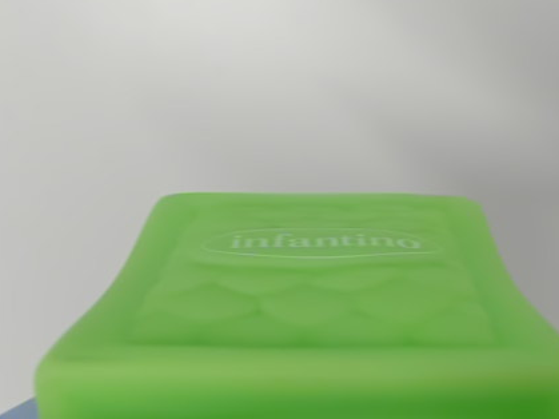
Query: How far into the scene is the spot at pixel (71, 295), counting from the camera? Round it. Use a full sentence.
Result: The range from the camera to the spot at pixel (71, 295) is 26 centimeters.
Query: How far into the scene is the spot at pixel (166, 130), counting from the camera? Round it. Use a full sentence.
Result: The range from the camera to the spot at pixel (166, 130) is 24 centimeters.
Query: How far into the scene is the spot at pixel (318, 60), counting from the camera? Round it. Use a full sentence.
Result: The range from the camera to the spot at pixel (318, 60) is 22 centimeters.
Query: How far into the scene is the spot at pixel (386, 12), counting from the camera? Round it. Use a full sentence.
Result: The range from the camera to the spot at pixel (386, 12) is 22 centimeters.
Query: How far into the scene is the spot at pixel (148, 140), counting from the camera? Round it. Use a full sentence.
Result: The range from the camera to the spot at pixel (148, 140) is 24 centimeters.
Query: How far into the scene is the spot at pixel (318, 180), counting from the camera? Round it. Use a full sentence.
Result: The range from the camera to the spot at pixel (318, 180) is 24 centimeters.
